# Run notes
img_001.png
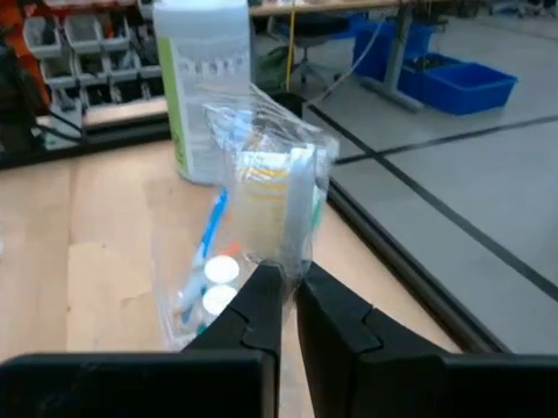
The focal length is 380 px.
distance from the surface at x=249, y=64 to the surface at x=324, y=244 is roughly 227 mm
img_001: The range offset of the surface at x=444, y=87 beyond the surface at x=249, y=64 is 2356 mm.
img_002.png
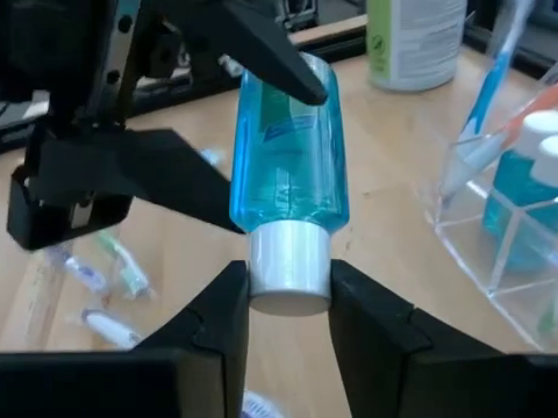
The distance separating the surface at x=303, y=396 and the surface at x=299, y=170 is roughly 170 mm.
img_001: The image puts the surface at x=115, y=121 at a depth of 608 mm.
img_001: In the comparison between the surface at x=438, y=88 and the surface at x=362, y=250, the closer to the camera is the surface at x=362, y=250.
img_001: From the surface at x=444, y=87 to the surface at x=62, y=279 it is 2968 mm.
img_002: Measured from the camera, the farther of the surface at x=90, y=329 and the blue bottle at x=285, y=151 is the surface at x=90, y=329.
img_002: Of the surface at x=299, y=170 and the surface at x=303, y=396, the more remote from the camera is the surface at x=303, y=396.
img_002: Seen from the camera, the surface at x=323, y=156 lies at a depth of 112 mm.
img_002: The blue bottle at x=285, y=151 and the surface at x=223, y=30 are 36 mm apart.
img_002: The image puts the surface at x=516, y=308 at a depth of 247 mm.
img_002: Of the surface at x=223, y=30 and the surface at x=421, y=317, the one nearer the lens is the surface at x=421, y=317.
